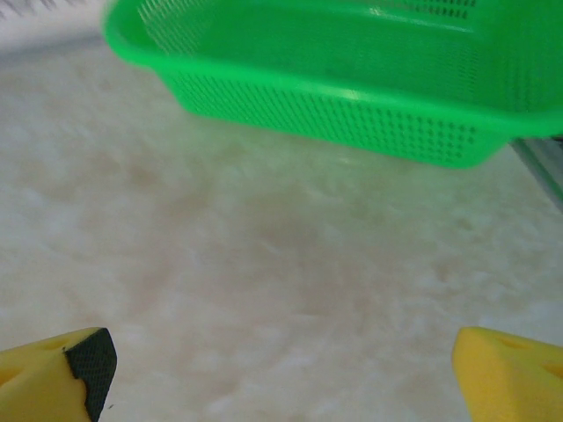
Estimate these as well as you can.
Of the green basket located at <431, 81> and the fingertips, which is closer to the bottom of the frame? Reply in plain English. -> The fingertips are closer to the bottom edge than the green basket located at <431, 81>.
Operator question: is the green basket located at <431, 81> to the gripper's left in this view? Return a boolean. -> False
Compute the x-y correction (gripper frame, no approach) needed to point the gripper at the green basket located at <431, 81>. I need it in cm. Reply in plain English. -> To center the green basket located at <431, 81> on the tool axis, the gripper moves 15.3 cm right and 4.3 cm up.
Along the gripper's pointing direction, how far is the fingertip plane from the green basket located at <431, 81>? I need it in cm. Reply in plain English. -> For the fingertips to be even with the green basket located at <431, 81>, the arm must advance 30.3 cm.
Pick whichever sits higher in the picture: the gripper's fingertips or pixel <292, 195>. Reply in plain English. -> In the picture, pixel <292, 195> appears higher than the gripper's fingertips.
